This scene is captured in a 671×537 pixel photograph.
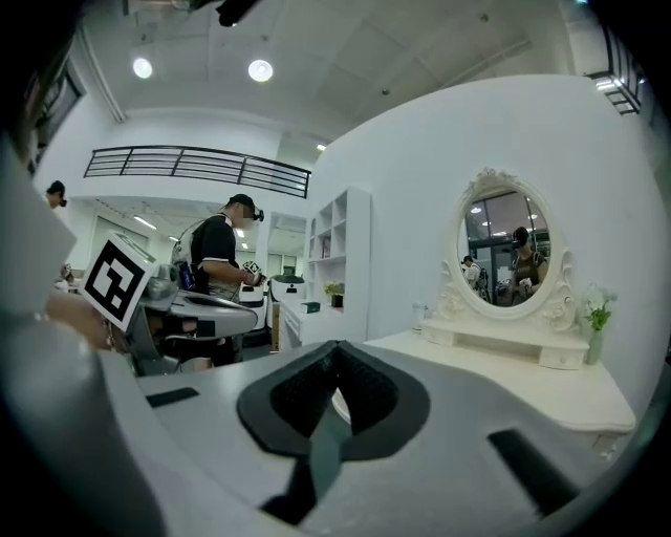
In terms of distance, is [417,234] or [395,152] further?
[395,152]

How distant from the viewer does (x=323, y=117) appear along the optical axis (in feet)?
11.886

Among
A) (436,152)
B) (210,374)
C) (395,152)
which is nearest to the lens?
(210,374)

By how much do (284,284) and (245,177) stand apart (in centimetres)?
251.9

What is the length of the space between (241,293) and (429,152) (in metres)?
2.558

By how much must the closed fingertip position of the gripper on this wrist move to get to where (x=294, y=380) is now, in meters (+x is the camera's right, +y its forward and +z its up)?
(-0.013, -0.045, -0.001)

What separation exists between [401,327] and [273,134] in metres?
5.044

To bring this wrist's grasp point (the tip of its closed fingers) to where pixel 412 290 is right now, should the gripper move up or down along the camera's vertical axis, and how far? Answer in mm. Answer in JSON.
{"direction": "down", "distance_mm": 125}

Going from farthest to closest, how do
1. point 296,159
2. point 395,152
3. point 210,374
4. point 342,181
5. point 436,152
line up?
point 296,159, point 342,181, point 395,152, point 436,152, point 210,374

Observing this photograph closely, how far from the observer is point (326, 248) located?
1.872m

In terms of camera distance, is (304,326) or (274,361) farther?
(304,326)

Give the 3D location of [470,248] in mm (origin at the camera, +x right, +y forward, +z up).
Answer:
(687, 676, 79)

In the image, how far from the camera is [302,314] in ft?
4.011

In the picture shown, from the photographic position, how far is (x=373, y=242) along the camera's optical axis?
136.9 centimetres

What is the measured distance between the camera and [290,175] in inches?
131.43

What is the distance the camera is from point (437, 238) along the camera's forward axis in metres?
0.847

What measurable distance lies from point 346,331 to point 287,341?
718mm

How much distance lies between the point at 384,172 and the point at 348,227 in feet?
2.046

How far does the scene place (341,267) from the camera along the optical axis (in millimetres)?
1788

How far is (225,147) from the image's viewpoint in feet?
8.964

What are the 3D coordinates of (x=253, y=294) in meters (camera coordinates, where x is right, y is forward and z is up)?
(-1.222, 2.083, -0.447)

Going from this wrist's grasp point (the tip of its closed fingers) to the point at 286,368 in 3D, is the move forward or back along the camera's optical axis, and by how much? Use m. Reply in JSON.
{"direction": "back", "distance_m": 0.041}

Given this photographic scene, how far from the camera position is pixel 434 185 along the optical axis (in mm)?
864

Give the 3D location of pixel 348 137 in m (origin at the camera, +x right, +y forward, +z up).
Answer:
(0.158, 1.999, 1.886)

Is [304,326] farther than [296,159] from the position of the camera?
No

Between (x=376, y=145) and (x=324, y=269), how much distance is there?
1520 millimetres

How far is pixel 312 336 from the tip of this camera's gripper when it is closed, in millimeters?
1103
